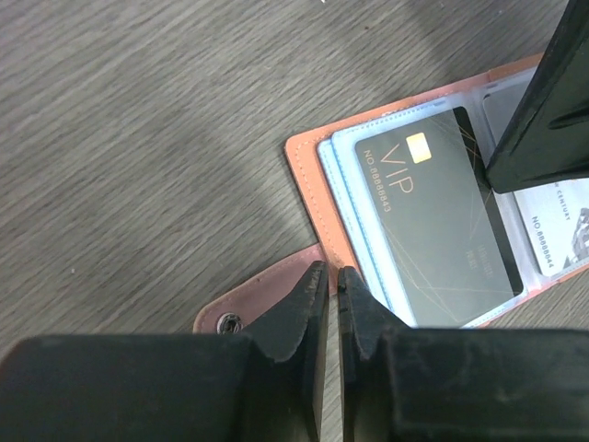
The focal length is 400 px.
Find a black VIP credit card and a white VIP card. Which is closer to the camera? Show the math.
Black VIP credit card: at (422, 166), depth ≈ 16.1 cm
White VIP card: at (577, 211), depth ≈ 18.1 cm
Comparison: 16.1 < 18.1
Answer: black VIP credit card
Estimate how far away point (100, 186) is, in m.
0.136
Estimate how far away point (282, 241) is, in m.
0.153
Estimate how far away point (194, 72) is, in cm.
14.4
